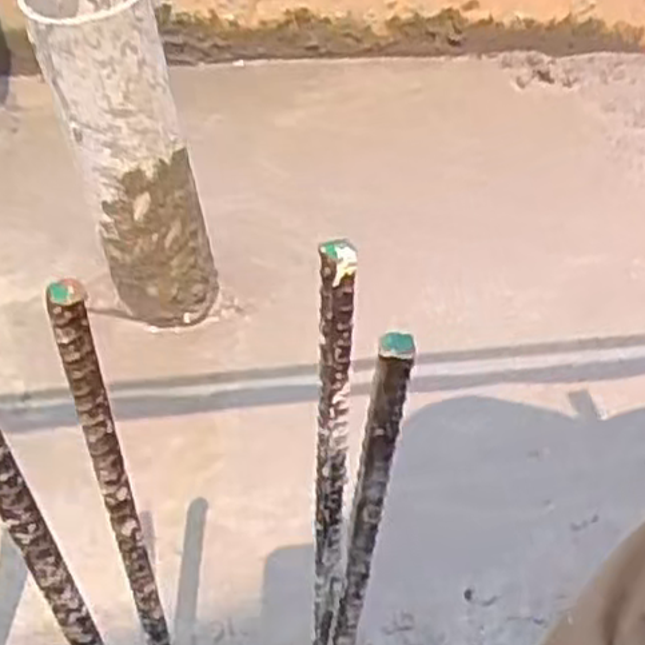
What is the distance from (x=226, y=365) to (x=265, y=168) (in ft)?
0.821

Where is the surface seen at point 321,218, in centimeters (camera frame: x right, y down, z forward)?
(-0.1, -9.4, 86.9)

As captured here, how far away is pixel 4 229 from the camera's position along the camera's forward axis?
0.838 meters

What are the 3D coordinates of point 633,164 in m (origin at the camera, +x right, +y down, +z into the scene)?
(0.317, -0.161, 0.958)

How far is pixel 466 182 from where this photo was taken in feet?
2.890

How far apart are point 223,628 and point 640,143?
2.232ft

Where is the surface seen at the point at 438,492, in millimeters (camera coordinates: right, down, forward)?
(79, 115, 642)

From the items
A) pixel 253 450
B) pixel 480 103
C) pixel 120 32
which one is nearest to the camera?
pixel 120 32

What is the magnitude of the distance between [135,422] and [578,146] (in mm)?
547

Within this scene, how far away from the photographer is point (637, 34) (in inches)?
41.92

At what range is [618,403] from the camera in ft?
2.324

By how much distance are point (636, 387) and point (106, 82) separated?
43.9cm

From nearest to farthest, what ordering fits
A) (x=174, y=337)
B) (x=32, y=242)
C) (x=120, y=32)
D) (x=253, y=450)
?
(x=120, y=32), (x=253, y=450), (x=174, y=337), (x=32, y=242)

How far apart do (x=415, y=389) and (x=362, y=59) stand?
0.454 m

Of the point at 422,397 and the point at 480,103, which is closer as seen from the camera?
the point at 422,397

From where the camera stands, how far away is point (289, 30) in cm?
99.6

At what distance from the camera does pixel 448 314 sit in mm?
768

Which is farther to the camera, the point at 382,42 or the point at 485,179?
the point at 382,42

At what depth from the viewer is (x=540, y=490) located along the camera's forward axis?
2.130 feet

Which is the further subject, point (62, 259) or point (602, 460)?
point (62, 259)

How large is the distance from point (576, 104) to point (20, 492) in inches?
33.59

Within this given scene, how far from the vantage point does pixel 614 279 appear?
2.658 ft

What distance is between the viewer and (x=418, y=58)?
104.4 cm
